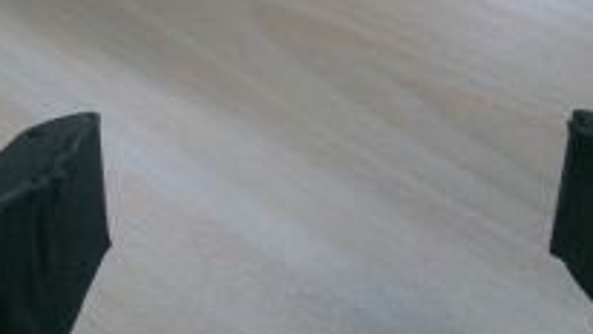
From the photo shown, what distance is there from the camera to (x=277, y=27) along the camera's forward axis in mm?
182

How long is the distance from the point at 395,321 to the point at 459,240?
25mm

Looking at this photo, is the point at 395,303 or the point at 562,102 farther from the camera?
the point at 562,102

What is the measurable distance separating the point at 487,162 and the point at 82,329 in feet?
0.340

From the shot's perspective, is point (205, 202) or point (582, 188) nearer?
point (582, 188)

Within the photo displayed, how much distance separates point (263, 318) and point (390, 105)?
0.065 m

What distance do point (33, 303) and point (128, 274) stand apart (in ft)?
0.240

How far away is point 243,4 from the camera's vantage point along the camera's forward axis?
0.186 m

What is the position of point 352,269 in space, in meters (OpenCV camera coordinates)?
(0.013, 0.023, 0.146)

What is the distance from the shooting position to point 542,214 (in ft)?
0.500

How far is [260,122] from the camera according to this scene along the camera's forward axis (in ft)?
0.543

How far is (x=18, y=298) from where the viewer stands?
0.070 meters

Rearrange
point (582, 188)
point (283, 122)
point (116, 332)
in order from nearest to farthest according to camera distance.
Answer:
point (582, 188) → point (116, 332) → point (283, 122)

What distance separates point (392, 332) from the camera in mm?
139

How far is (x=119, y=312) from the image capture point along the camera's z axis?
141mm

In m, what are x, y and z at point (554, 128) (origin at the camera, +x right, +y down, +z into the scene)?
(0.067, -0.010, 0.164)

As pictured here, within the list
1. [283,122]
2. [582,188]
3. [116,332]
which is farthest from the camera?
[283,122]

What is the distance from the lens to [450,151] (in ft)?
0.528

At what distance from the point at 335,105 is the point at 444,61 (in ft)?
0.113

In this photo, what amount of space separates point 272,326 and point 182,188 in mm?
40

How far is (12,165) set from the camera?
76mm

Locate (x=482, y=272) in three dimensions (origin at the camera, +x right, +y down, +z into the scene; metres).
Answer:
(0.042, 0.023, 0.146)

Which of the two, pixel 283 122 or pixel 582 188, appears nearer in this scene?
pixel 582 188
